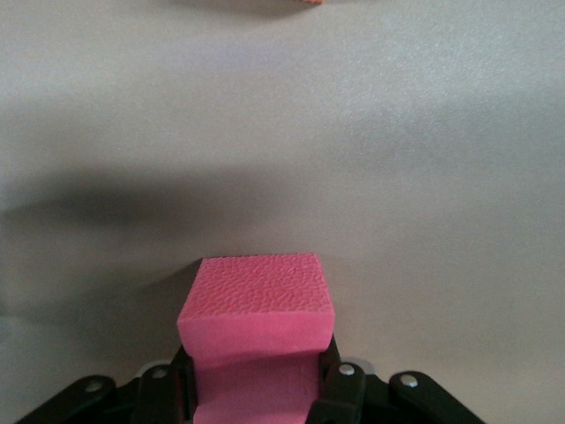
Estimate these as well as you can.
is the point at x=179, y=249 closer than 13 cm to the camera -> no
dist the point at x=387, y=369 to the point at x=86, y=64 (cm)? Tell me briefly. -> roughly 22.7 cm
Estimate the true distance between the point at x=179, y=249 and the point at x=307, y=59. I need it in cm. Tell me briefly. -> 11.6 cm
